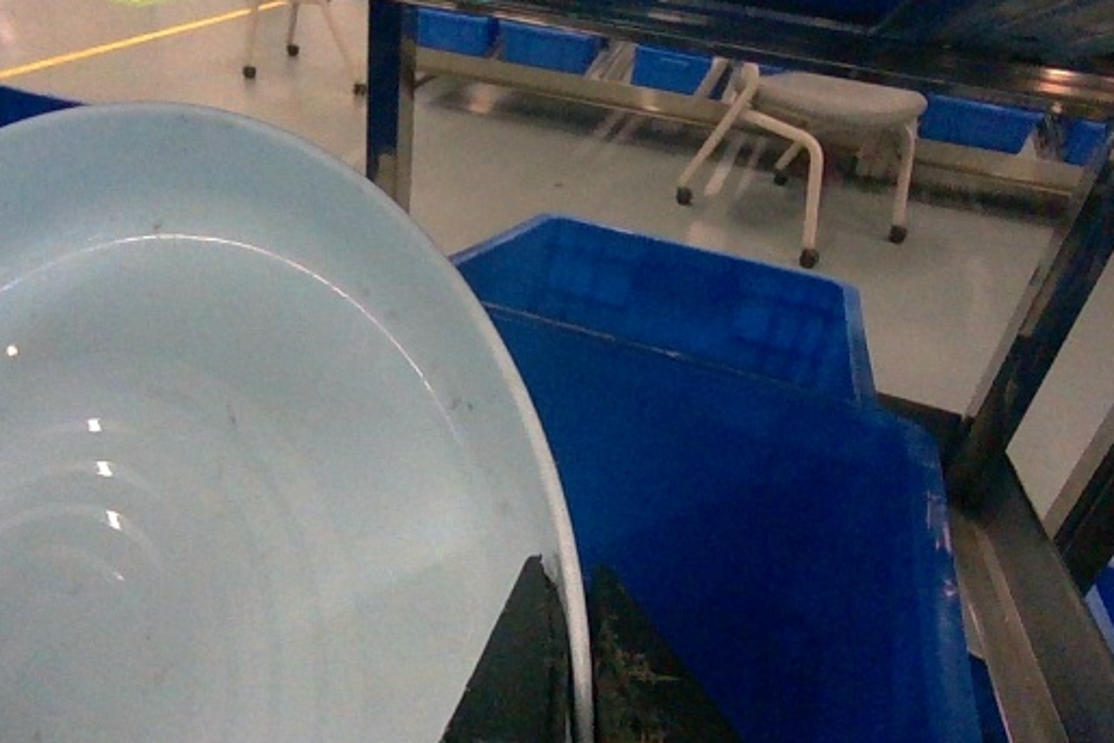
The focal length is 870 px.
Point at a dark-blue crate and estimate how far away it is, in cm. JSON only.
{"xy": [761, 319], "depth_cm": 89.9}
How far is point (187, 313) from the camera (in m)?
0.138
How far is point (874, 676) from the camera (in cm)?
36.1
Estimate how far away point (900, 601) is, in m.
0.354
